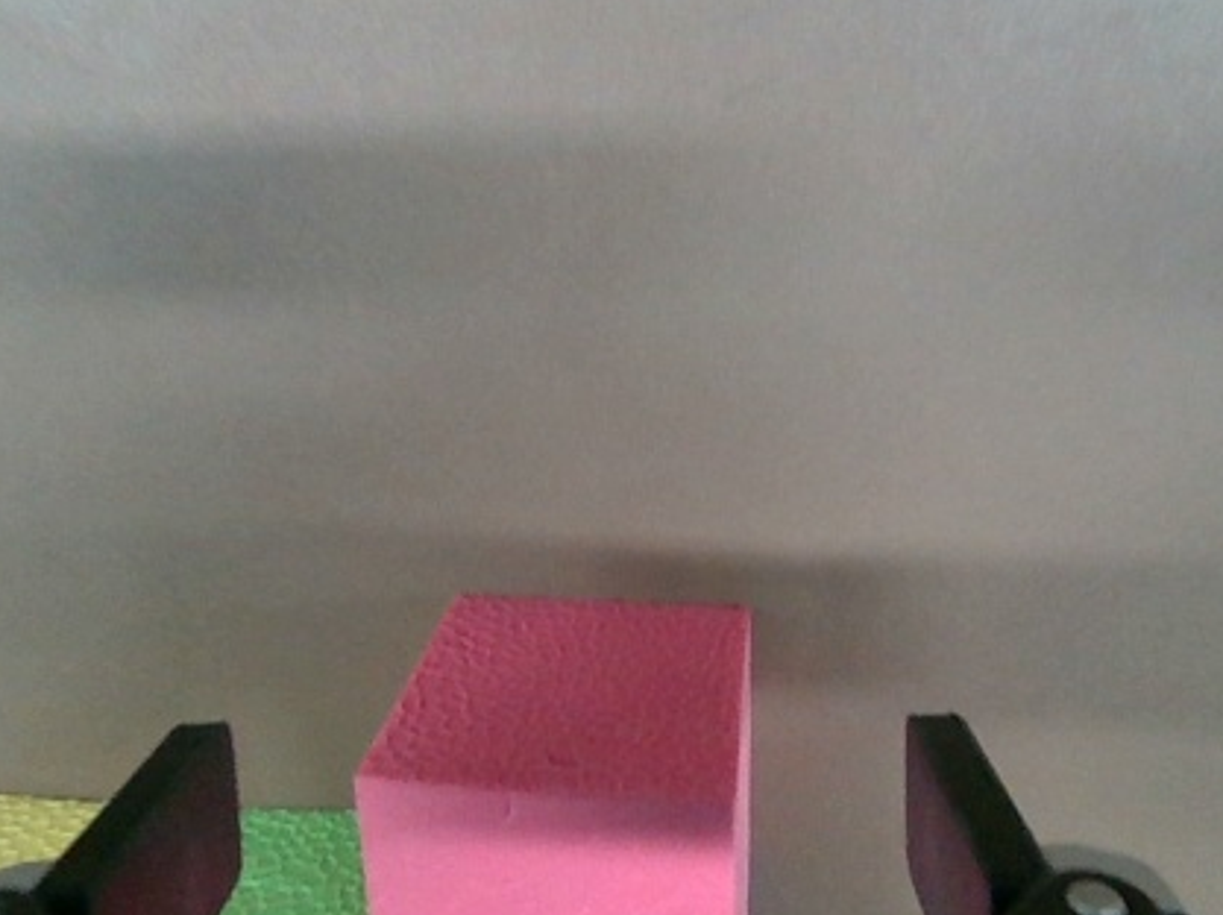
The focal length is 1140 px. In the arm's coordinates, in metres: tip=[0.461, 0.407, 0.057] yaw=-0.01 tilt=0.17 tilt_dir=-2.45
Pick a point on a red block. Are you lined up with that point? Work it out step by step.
Red block: pixel (570, 740)
Where the gripper would land: (631, 549)
Offset right in the image ≈ -0.004 m
Offset up in the image ≈ -0.011 m
Image right, in the arm's axes = (cos(yaw), sin(yaw)) = (cos(-0.01), sin(-0.01)) = (1.000, -0.010)
Image up, in the arm's axes = (-sin(yaw), cos(yaw)) = (0.010, 1.000)
Move = offset right · image right + offset up · image up = -0.004 · (1.000, -0.010) + (-0.011) · (0.010, 1.000) = (-0.004, -0.011) m
New position = tip + move = (0.461, 0.407) + (-0.004, -0.011) = (0.457, 0.396) m
Length of the move = √((-0.004)² + (-0.011)²) = 0.012 m
Lined up (within 0.02 m)? 0.012 < 0.02, so yes
